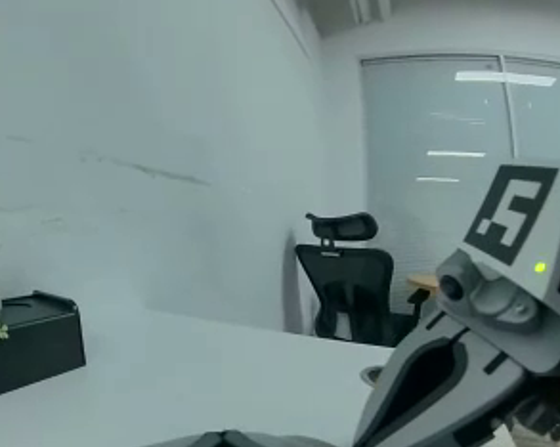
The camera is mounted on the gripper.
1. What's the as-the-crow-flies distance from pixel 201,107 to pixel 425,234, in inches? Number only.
72.1
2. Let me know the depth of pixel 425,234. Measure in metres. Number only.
2.078
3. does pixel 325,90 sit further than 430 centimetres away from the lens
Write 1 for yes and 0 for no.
0
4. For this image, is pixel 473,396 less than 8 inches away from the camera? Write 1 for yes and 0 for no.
1
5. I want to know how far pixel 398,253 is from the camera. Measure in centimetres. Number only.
212.0
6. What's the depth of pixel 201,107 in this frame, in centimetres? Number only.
80.4
